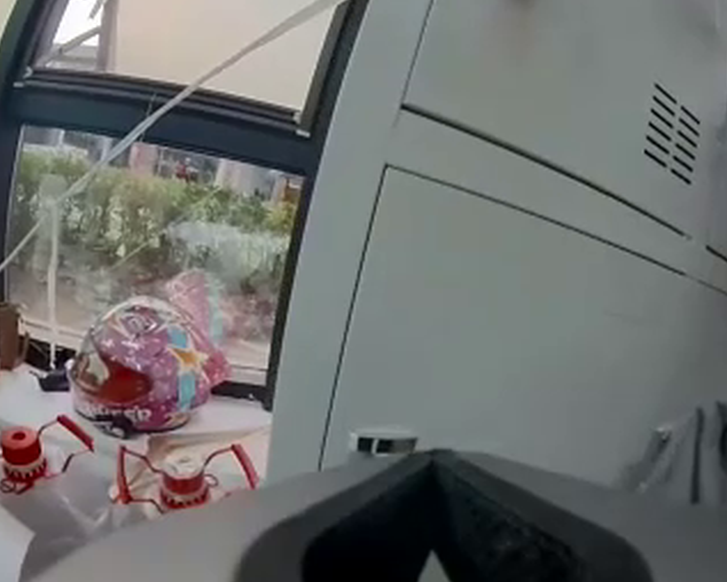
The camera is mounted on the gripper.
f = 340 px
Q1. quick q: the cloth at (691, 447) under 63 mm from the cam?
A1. no

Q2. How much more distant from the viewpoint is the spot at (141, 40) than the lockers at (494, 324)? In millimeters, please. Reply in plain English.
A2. Approximately 594 mm.

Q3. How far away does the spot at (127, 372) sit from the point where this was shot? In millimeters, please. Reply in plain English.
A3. It's 626 mm away.

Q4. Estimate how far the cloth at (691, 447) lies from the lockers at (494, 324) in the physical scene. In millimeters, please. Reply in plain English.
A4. Somewhere around 169 mm.

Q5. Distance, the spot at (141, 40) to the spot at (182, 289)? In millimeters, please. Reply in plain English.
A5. Close to 725 mm.

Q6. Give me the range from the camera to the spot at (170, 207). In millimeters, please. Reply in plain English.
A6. 917 mm.

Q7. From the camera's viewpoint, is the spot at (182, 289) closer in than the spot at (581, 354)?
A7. no

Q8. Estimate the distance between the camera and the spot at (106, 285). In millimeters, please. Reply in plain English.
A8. Close to 957 mm.

